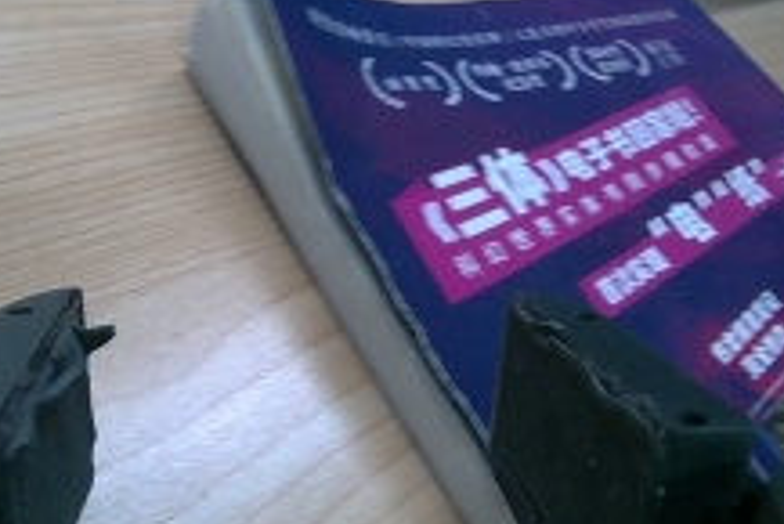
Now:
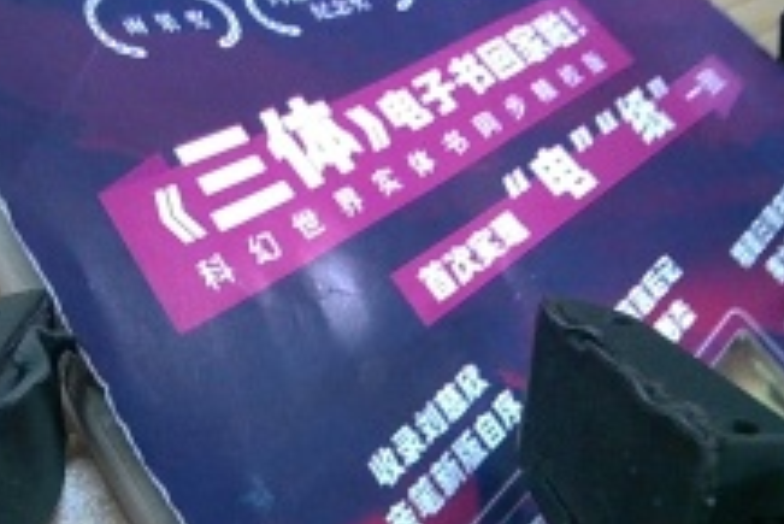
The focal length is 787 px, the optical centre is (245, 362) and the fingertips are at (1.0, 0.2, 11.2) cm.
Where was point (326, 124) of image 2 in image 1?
[524, 169]
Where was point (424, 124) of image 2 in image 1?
[590, 177]
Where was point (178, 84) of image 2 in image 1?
[426, 130]
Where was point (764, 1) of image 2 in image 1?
out of view
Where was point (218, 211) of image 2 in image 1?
[463, 223]
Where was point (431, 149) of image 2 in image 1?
[597, 196]
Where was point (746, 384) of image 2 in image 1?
out of view
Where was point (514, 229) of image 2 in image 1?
[659, 260]
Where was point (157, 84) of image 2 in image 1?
[412, 128]
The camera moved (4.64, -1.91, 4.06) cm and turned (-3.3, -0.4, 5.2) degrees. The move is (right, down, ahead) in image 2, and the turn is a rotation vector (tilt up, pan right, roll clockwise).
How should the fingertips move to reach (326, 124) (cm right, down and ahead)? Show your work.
Match in image 1: (524, 169)
Lens distortion: small
Corrected for the turn = (524, 169) rotated by (3.3, 0.4, -5.2) degrees = (514, 94)
Parallax in x = 514 - 326 = 188 px
Pixels from centre = 514 - 245 = 269 px
Depth = (focal length * move right - pixels from centre * move ahead) / parallax = (787 * 4.64 - 269 * 4.06) / 188 = (3651.68 - 1092.14) / 188 = 2559.54 / 188 = 13.6 cm
Right of the camera = (x - centre x) * depth / focal length = (326 - 245) * 13.6 / 787 = 1.4 cm
Down from the camera = (y - centre y) * depth / focal length = (124 - 362) * 13.6 / 787 = -4.1 cm
Offset = (right, down, depth) - fingertips = (1.4, -4.1, 13.6) - (1.0, 0.2, 11.2) = (0.4, -4.3, 2.4) cm
Is that point where the fingertips would close? no
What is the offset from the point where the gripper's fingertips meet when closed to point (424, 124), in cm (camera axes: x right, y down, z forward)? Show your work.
Match in image 1: (590, 177)
Lens distortion: small
Corrected for the turn = (590, 177) rotated by (3.3, 0.4, -5.2) degrees = (582, 96)
Parallax in x = 582 - 424 = 158 px
Pixels from centre = 582 - 245 = 337 px
Depth = (focal length * move right - pixels from centre * move ahead) / parallax = (787 * 4.64 - 337 * 4.06) / 158 = (3651.68 - 1368.22) / 158 = 2283.46 / 158 = 14.5 cm
Right of the camera = (x - centre x) * depth / focal length = (424 - 245) * 14.5 / 787 = 3.3 cm
Down from the camera = (y - centre y) * depth / focal length = (124 - 362) * 14.5 / 787 = -4.4 cm
Offset = (right, down, depth) - fingertips = (3.3, -4.4, 14.5) - (1.0, 0.2, 11.2) = (2.3, -4.6, 3.3) cm
Is that point where the fingertips would close? no
